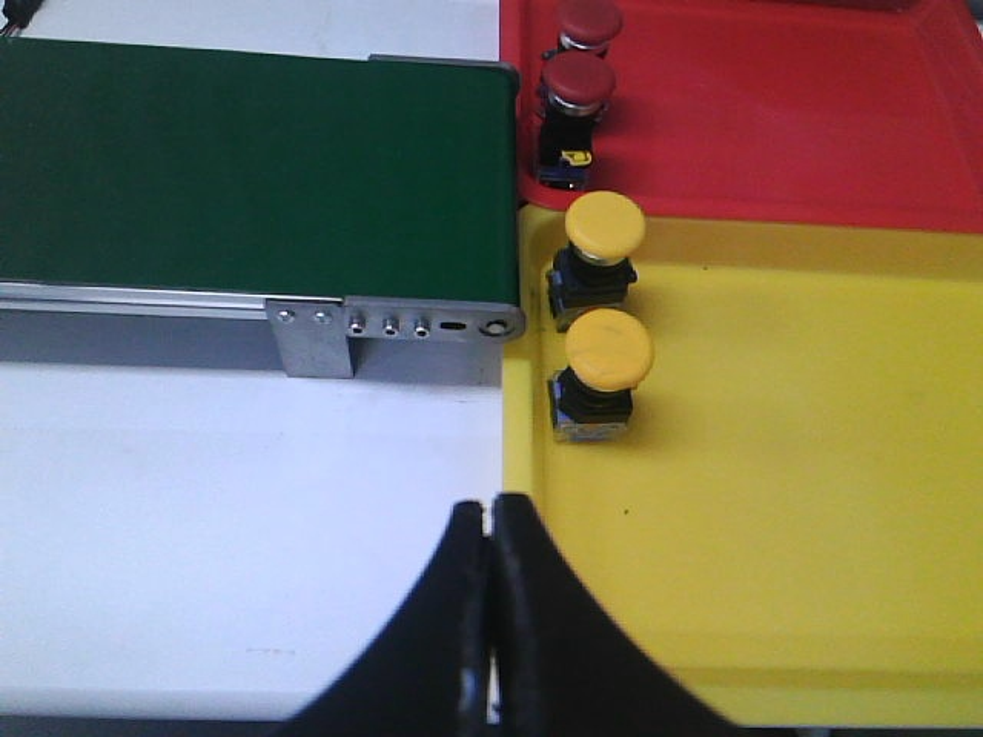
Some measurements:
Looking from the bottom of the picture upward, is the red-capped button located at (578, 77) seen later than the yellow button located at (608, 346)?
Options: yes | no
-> yes
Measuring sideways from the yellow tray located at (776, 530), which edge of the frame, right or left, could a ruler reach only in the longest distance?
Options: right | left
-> left
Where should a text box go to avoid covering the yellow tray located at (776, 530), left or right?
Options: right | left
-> left
